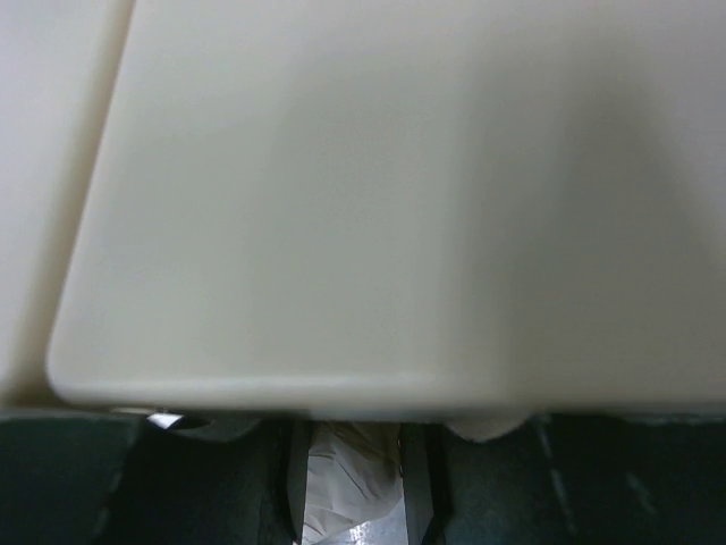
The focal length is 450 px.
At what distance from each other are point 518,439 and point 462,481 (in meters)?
0.016

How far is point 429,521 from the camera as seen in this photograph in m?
0.070

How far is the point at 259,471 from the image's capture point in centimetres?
5.9

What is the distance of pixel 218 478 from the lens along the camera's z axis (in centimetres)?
4.8

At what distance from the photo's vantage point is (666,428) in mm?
33

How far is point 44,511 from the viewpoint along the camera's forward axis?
30 mm

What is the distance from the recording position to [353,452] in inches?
4.65

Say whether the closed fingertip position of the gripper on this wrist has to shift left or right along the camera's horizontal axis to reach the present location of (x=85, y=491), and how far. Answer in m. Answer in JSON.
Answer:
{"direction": "left", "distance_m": 0.017}

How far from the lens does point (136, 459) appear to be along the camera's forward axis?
0.034 metres

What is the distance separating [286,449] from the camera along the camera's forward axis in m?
0.080

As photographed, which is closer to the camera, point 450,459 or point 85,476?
point 85,476

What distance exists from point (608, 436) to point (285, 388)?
0.030 meters

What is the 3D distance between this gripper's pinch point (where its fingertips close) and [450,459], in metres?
0.096

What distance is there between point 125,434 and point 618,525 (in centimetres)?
3.6

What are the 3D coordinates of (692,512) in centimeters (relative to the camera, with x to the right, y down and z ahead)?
(2.2, 1.6, 2.9)

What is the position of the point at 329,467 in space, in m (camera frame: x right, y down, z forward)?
(-0.008, 0.052, 0.119)

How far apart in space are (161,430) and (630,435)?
0.126 ft

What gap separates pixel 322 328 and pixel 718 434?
0.115 feet

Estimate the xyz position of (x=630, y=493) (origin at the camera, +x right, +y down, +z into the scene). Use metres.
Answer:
(0.019, 0.015, 0.030)

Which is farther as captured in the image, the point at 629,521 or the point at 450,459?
the point at 450,459

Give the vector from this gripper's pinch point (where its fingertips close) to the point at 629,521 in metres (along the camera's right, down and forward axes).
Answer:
(0.020, -0.004, -0.120)

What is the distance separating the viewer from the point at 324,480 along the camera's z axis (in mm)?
119
